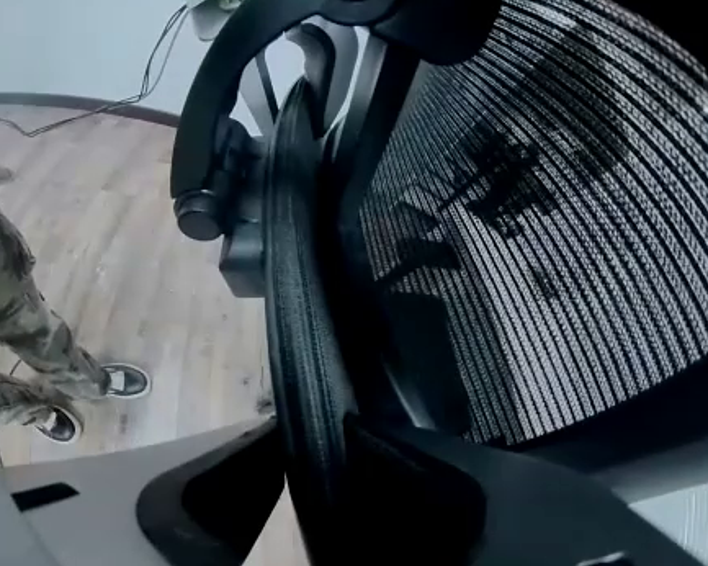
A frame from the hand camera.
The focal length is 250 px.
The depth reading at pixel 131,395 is 545 mm.
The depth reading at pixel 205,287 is 878 mm.
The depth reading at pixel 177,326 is 745 mm.
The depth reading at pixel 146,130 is 1052 mm.
